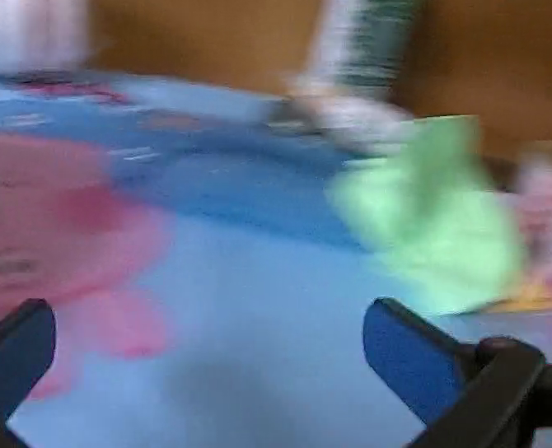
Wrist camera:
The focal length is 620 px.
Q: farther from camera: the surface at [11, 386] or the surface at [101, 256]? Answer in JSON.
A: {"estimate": "surface at [101, 256]"}
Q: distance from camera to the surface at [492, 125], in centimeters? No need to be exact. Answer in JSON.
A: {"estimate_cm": 53}
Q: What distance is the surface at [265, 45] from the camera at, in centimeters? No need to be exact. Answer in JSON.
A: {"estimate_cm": 49}
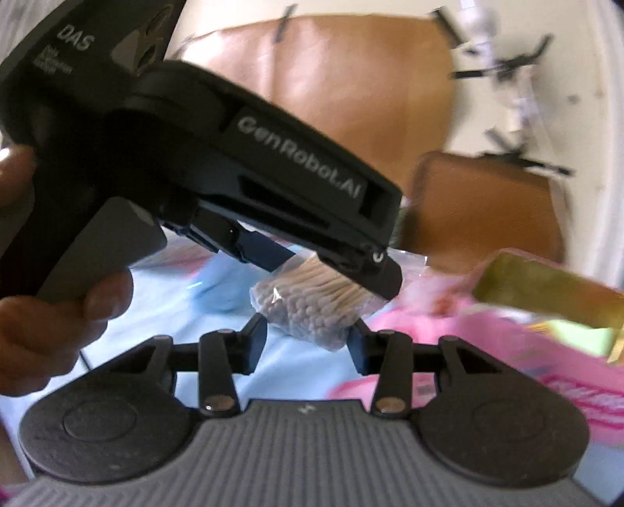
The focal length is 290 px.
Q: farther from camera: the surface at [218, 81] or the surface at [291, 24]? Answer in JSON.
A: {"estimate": "surface at [291, 24]"}
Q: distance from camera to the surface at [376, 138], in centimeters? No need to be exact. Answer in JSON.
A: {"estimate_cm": 55}
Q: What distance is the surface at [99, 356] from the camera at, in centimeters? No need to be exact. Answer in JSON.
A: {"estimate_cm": 18}
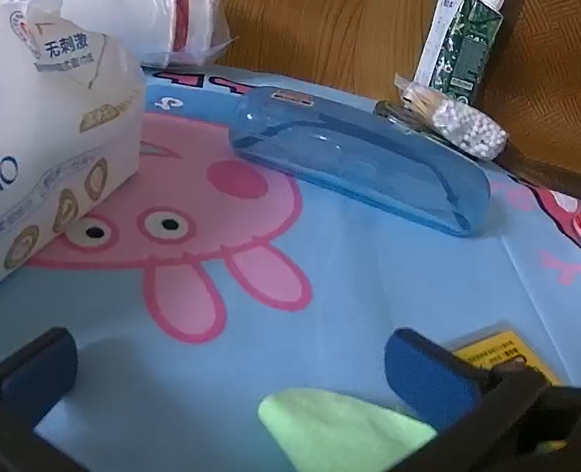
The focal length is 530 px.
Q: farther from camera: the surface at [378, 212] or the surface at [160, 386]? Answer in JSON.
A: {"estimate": "surface at [378, 212]"}
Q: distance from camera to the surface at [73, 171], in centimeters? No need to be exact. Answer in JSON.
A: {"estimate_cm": 17}
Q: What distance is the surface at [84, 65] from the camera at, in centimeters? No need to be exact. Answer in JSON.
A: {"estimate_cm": 18}
